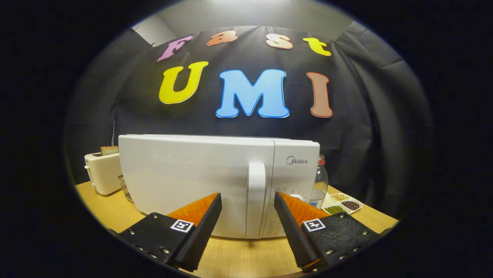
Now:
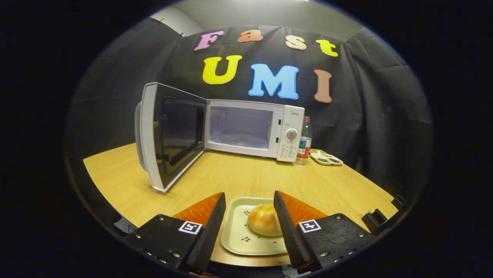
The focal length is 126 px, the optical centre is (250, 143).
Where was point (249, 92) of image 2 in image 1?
[216, 113]
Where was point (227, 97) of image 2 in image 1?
[187, 121]
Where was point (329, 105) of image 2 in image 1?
[329, 120]
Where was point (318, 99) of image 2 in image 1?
[316, 114]
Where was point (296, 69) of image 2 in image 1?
[283, 73]
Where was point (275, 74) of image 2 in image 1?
[253, 82]
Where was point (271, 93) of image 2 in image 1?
[248, 112]
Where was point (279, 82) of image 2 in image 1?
[259, 93]
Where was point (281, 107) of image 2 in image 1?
[266, 145]
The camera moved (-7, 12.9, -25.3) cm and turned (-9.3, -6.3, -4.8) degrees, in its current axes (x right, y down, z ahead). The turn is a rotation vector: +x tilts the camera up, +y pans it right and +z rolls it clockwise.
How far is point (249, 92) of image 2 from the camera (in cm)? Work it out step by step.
Same point in image 1: (216, 113)
Lens distortion: too large to triangulate
Depth ≈ 76.4 cm
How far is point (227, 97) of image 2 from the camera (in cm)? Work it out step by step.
Same point in image 1: (187, 121)
Lens distortion: too large to triangulate
Depth ≈ 79.0 cm
